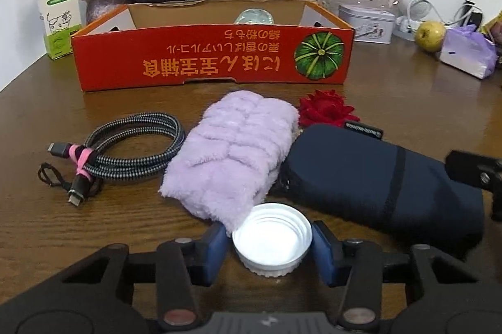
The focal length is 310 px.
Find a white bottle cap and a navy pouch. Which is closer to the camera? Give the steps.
White bottle cap: at (272, 238), depth ≈ 14.5 cm
Navy pouch: at (379, 181), depth ≈ 17.3 cm
Comparison: 14.5 < 17.3
Closer: white bottle cap
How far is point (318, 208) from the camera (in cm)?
18.4
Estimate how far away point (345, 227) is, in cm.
18.0
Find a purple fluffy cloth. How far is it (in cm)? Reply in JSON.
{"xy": [237, 148], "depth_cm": 16.9}
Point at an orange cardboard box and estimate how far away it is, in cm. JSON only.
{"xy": [210, 60], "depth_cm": 31.9}
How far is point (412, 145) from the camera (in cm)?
26.2
